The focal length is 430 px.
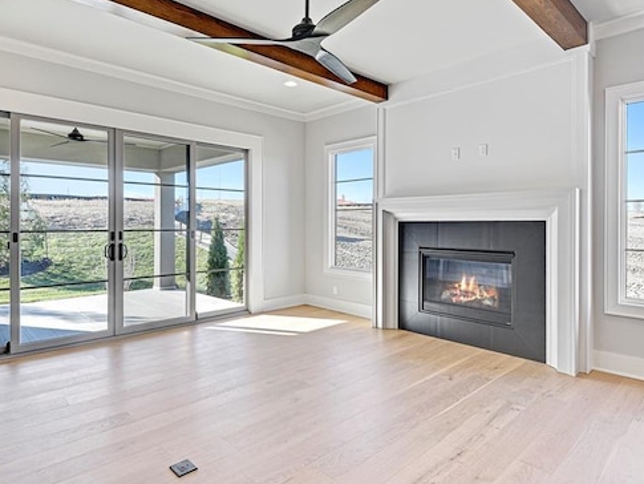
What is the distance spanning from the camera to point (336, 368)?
12.1 ft

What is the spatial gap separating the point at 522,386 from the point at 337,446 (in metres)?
1.66

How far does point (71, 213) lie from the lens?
4.41m

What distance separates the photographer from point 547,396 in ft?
10.0

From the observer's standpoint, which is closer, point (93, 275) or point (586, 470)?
point (586, 470)

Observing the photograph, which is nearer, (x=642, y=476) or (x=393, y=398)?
(x=642, y=476)

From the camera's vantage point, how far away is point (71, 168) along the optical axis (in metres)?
4.40

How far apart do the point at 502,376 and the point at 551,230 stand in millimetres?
1311

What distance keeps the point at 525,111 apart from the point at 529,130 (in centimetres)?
19

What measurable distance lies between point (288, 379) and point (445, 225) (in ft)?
7.53

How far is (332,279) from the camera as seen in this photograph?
6.07 meters

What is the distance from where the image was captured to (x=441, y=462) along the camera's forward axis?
89.5 inches

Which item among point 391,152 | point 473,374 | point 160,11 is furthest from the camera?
point 391,152

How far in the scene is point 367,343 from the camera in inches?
174

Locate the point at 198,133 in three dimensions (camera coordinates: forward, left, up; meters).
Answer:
(5.20, 1.50, 1.33)

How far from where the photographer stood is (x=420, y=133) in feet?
15.3

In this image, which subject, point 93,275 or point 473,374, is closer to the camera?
point 473,374

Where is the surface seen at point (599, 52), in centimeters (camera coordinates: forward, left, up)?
(348, -236, 161)

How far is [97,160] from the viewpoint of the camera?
455 cm

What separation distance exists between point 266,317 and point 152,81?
3.14m

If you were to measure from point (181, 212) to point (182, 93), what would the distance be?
1.41 m

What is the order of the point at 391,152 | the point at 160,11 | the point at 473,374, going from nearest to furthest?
1. the point at 160,11
2. the point at 473,374
3. the point at 391,152

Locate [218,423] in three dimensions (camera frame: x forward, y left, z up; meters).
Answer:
(2.73, 0.65, -1.13)
